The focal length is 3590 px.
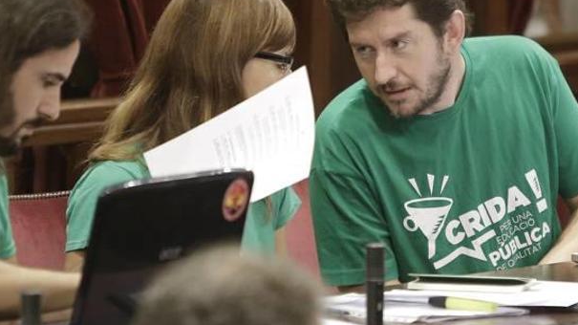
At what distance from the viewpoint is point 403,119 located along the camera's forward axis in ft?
26.0

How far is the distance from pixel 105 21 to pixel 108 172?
2783mm

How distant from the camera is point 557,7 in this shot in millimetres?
13476

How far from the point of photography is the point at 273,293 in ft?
12.4

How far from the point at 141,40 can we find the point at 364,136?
1.90 meters

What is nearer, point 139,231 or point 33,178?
point 139,231

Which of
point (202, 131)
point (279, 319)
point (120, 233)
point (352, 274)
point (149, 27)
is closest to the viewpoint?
point (279, 319)

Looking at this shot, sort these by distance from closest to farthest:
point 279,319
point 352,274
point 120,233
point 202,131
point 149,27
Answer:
point 279,319
point 120,233
point 202,131
point 352,274
point 149,27

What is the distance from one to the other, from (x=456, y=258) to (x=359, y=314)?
1.48 m

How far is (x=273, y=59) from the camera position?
23.0ft

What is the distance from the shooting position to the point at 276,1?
7.03m

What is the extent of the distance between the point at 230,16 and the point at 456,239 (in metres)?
1.09

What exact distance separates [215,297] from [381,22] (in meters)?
3.97

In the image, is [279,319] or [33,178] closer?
[279,319]

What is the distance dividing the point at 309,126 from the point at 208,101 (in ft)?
0.66

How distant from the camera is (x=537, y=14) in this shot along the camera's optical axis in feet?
43.7

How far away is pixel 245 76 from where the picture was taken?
275 inches

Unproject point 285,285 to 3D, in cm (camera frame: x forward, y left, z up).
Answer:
(380, 0, -13)

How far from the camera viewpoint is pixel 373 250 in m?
5.94

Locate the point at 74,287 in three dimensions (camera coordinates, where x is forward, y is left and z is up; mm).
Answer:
(5937, 354, -206)

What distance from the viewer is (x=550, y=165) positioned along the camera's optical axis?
819 cm

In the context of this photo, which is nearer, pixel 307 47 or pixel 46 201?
pixel 46 201

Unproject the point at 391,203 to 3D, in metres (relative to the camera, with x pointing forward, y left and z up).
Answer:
(7.84, -0.22, -0.09)
